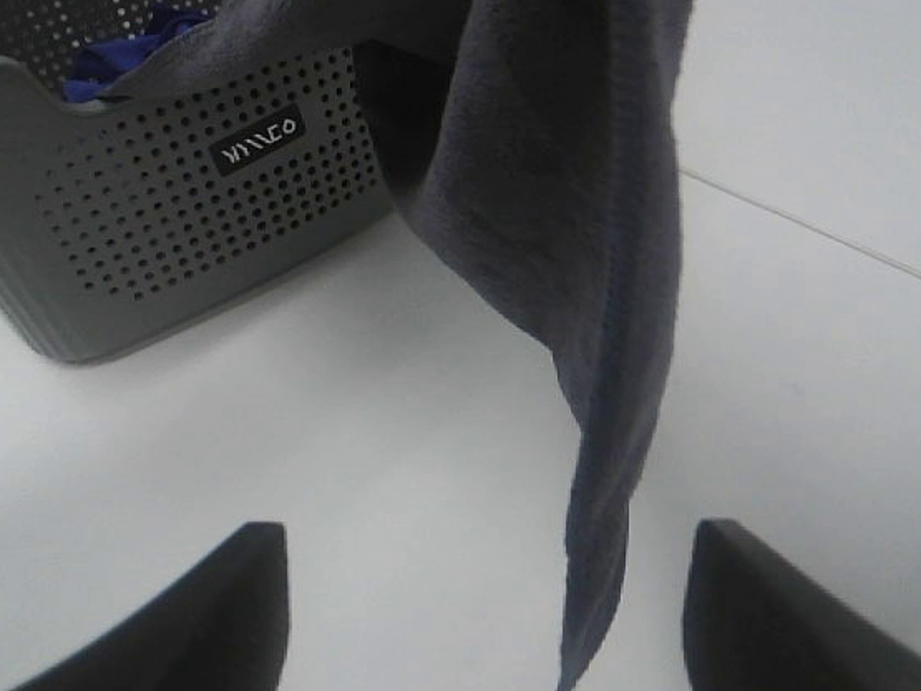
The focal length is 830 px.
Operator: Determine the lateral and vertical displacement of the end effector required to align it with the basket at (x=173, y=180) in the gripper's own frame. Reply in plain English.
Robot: Move 6.4 in left and 0.2 in up.
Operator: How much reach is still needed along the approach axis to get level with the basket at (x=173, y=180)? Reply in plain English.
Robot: Roughly 14.1 in ahead of the tips.
